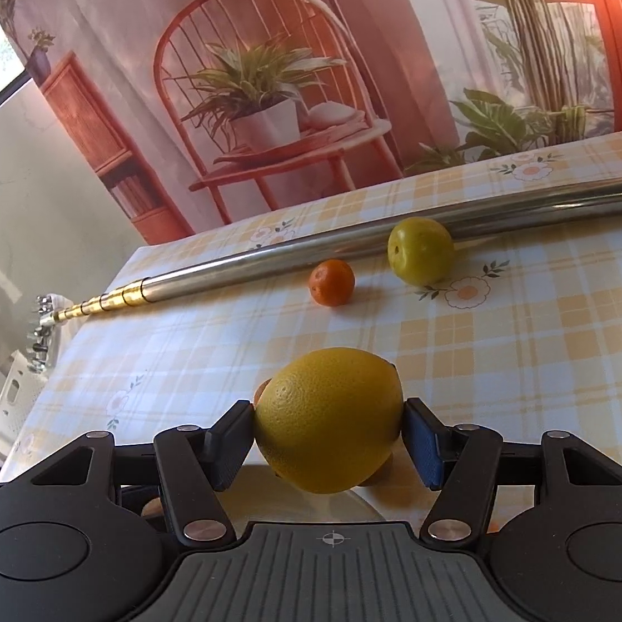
Assuming identical actual sizes, which would cover fewer pixels: the orange at (330, 282) or the yellow fruit at (327, 418)? Answer: the orange
Does reaching the yellow fruit at (327, 418) with the camera take a longer move than reaching the orange at (330, 282)? Answer: no
